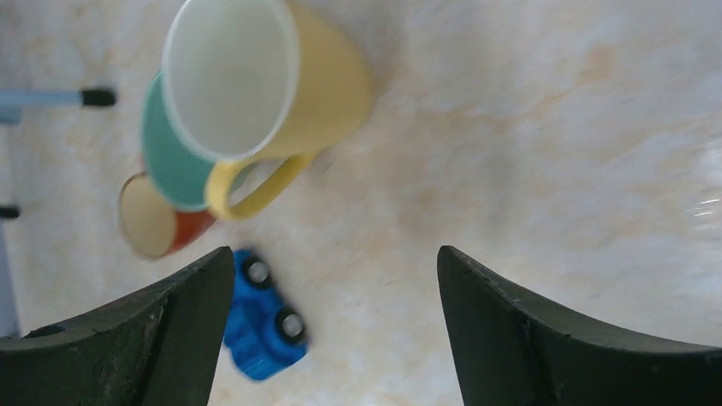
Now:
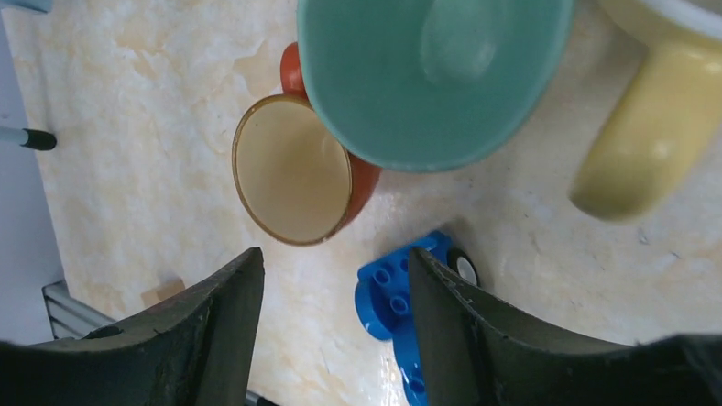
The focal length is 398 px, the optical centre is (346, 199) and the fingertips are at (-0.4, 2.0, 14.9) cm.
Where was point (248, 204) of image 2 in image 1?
[133, 242]
